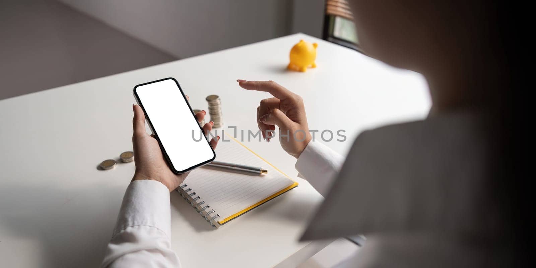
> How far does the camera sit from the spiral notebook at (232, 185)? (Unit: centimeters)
71.6 centimeters.
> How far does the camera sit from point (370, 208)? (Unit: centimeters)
39.2 centimeters.
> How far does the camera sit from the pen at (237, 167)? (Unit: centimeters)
74.8 centimeters.
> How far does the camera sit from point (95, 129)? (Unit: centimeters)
88.8 centimeters.
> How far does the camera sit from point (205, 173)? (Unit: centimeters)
74.3 centimeters.
